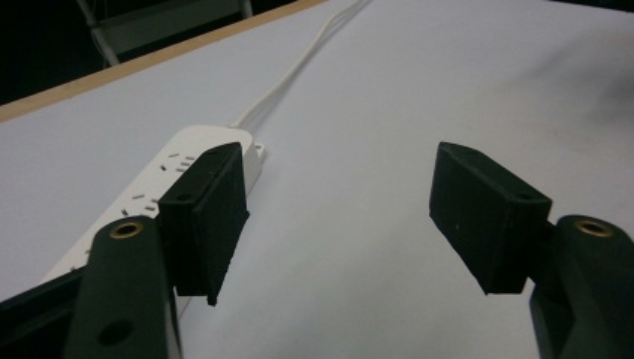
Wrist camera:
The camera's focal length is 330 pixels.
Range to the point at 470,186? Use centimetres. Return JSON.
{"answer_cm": 9}
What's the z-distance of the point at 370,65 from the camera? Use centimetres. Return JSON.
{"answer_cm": 39}
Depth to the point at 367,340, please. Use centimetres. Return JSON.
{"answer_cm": 17}
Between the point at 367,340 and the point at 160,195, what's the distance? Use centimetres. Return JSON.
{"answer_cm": 16}
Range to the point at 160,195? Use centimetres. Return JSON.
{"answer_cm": 22}
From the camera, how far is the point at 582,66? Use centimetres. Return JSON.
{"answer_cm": 35}
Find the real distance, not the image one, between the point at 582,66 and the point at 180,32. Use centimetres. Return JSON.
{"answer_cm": 179}
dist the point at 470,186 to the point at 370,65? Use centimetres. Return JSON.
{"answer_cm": 33}
